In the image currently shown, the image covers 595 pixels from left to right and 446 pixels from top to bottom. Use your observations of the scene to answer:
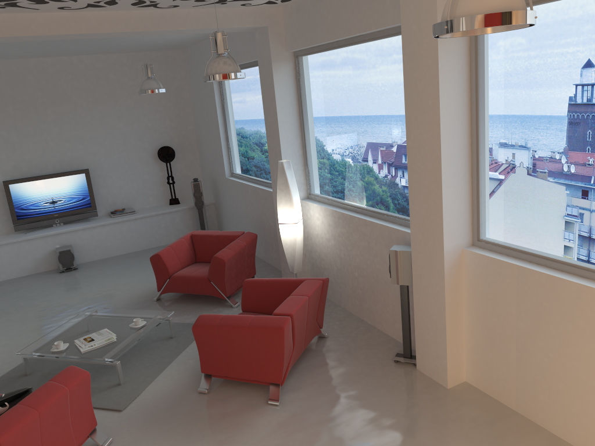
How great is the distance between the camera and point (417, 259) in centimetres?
436

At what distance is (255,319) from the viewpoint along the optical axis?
4386 mm

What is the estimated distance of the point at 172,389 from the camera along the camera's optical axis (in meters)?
4.75

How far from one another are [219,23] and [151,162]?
4691 millimetres

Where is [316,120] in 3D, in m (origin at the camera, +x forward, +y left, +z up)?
(6.05, -0.23, 1.20)

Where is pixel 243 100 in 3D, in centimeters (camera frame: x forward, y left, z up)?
(792, 83, 189)

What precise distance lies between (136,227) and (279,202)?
429 cm

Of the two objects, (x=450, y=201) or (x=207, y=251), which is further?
(x=207, y=251)

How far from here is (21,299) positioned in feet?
24.6

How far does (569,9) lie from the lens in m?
3.10

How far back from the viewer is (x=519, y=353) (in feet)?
12.6

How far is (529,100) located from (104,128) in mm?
7809

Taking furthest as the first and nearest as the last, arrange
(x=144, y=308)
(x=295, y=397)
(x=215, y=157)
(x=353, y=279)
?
(x=215, y=157), (x=144, y=308), (x=353, y=279), (x=295, y=397)

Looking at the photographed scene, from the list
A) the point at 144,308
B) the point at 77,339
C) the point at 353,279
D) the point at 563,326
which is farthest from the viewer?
the point at 144,308

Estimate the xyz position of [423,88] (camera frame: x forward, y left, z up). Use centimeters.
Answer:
(388, -95, 101)

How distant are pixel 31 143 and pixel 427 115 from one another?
7466 millimetres

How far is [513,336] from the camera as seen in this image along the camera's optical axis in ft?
12.6

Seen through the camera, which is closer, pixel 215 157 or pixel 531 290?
pixel 531 290

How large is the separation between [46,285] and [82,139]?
8.97ft

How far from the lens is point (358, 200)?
5596 millimetres

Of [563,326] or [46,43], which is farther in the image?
[46,43]

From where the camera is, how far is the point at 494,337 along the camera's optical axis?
4.02 m

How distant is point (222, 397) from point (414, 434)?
66.6 inches
